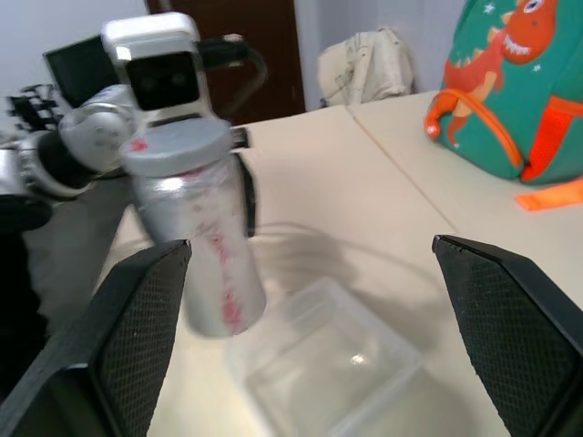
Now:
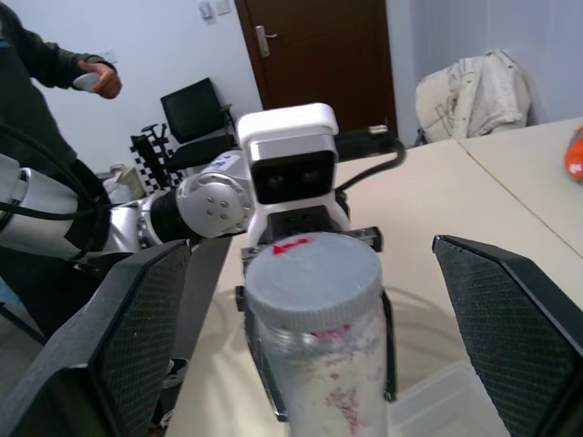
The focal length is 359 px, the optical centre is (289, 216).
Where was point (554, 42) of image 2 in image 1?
[429, 23]
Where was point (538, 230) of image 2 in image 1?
[401, 178]
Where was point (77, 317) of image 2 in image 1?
on the gripper
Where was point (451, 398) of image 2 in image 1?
[322, 308]
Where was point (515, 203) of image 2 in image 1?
[386, 157]
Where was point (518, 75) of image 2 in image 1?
[403, 51]
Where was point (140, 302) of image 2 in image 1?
on the gripper
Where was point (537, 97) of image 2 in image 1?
[418, 73]
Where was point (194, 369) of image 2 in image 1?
hidden
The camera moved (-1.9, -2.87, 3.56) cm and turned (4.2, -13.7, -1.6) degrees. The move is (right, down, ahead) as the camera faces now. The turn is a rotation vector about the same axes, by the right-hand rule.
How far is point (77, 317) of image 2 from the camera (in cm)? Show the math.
Same point in image 1: it moves with the camera, so can't triangulate
Depth by eye ≈ 6.3 cm
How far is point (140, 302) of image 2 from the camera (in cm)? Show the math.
Same point in image 1: it moves with the camera, so can't triangulate
Depth by eye ≈ 6.9 cm
